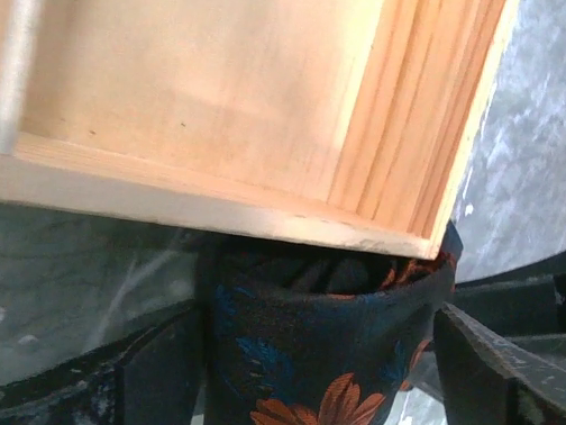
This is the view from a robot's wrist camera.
The partitioned wooden tray at 248,108 sideways from the fingers: how far?

Left 2.0 centimetres.

After a 8 centimetres push forward along its pointing axis, is the end effector still shy of the partitioned wooden tray at 248,108?

No.

